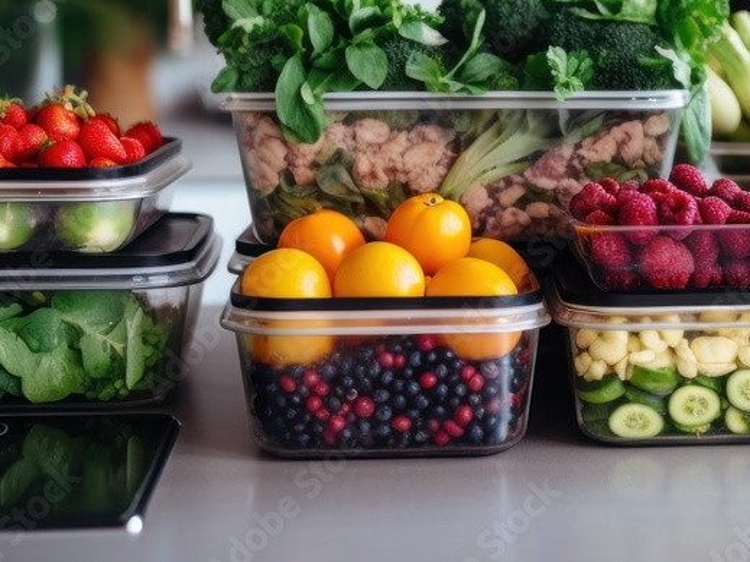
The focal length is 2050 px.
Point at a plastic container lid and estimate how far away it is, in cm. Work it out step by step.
Location: (480, 98)
Opposite edges: (220, 107), (688, 98)
Size in the image = √((688 - 220)² + (107 - 98)²) = 468 px
Physical size ≈ 27.3 cm
Depth = focal length × physical size / size in the image = 2050 × 27.3 / 468 = 119.6 cm
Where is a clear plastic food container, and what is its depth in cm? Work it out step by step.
Location: (453, 156)
Opposite edges: (244, 169), (674, 143)
Size in the image = √((674 - 244)² + (169 - 143)²) = 431 px
Physical size ≈ 25.3 cm
Depth = focal length × physical size / size in the image = 2050 × 25.3 / 431 = 120.3 cm
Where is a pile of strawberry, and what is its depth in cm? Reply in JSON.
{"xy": [35, 139], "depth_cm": 116.2}
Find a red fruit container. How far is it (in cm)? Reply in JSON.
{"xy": [695, 254], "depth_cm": 109.4}
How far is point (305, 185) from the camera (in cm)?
120.6
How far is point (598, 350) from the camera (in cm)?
109.3
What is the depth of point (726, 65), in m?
1.39
